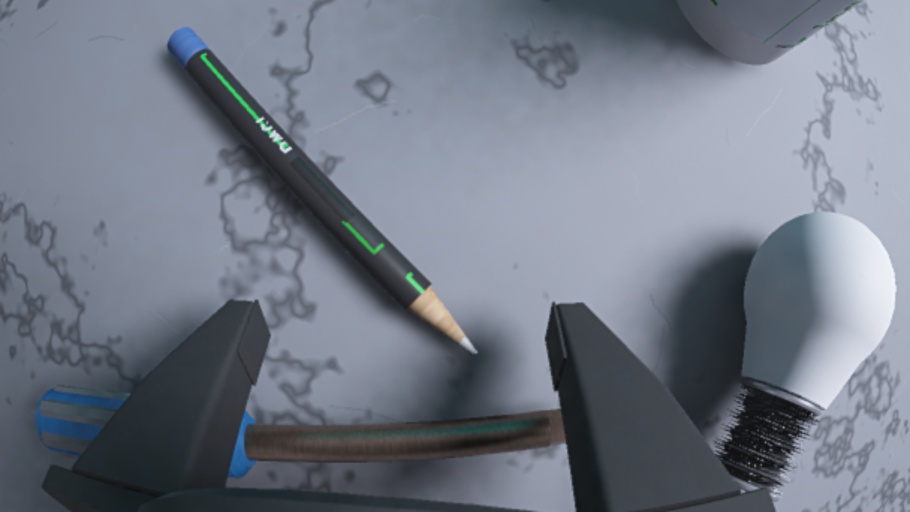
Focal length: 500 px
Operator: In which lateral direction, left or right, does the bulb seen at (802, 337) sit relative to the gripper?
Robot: right
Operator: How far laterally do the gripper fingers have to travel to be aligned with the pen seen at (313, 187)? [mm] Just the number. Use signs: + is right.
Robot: -23
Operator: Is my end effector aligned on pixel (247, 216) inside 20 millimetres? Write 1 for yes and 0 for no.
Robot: 0
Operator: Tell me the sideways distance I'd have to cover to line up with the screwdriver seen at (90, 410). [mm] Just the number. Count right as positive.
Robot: -82
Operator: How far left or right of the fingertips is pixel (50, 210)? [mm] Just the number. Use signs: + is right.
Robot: -116
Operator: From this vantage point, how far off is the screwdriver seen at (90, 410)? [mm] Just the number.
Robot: 98
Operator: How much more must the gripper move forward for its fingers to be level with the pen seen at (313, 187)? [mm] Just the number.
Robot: 26
